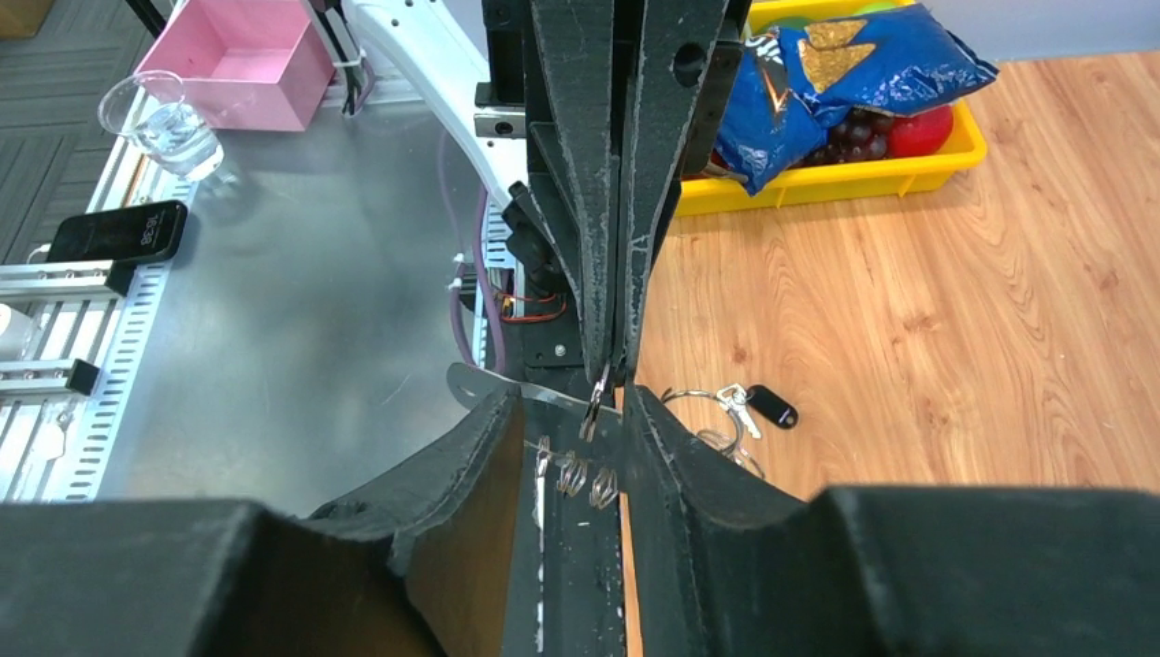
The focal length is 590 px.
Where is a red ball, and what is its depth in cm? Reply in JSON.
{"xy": [919, 133], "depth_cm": 54.8}
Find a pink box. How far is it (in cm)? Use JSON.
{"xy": [244, 48], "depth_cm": 75.5}
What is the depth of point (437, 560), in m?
0.059
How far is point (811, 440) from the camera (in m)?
0.497
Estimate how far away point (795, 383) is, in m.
0.520
